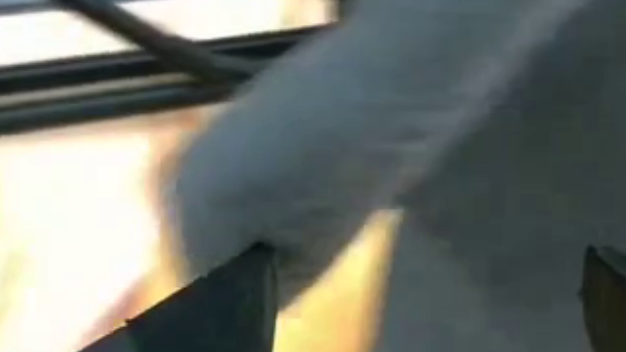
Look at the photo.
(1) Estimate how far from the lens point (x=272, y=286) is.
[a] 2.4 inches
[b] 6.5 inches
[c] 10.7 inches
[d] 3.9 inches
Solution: [d] 3.9 inches
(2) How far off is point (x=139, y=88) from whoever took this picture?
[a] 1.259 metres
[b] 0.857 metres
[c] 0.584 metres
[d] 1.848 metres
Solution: [c] 0.584 metres
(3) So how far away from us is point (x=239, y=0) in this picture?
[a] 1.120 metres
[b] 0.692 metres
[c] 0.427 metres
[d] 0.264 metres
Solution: [b] 0.692 metres
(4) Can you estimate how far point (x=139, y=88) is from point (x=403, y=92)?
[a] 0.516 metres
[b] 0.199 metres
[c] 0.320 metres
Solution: [a] 0.516 metres
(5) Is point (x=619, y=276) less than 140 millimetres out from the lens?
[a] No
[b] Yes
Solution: [b] Yes
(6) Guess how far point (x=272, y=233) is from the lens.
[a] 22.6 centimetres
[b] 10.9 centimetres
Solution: [b] 10.9 centimetres
